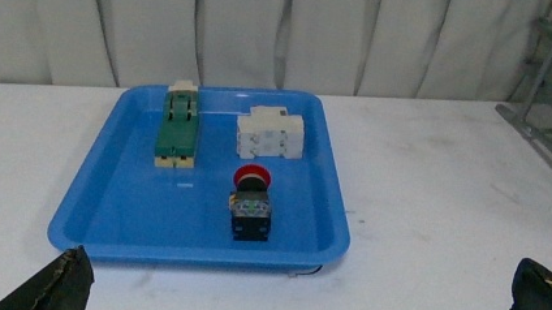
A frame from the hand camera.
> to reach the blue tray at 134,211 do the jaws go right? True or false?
False
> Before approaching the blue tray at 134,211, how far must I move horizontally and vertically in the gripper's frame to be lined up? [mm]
Left: 121 mm, down: 254 mm.
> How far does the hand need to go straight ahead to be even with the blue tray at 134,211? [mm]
Approx. 347 mm.
